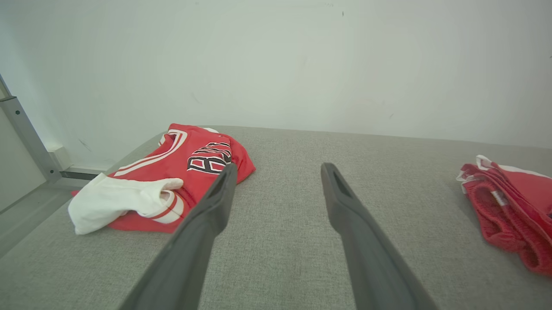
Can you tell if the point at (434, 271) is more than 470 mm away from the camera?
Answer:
No
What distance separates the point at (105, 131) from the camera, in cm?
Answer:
71.0 cm
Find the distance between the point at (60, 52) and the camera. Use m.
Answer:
0.588 m
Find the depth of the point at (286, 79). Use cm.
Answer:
58.6 cm
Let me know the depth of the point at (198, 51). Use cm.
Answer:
56.8 cm
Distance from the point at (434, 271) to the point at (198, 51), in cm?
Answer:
67.6 cm
